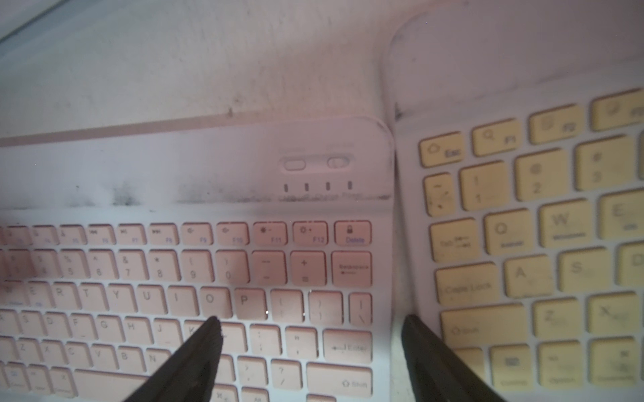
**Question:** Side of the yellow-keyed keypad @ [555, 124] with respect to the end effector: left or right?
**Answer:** right

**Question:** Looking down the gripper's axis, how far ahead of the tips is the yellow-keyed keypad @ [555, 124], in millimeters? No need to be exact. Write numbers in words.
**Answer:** seventeen millimetres

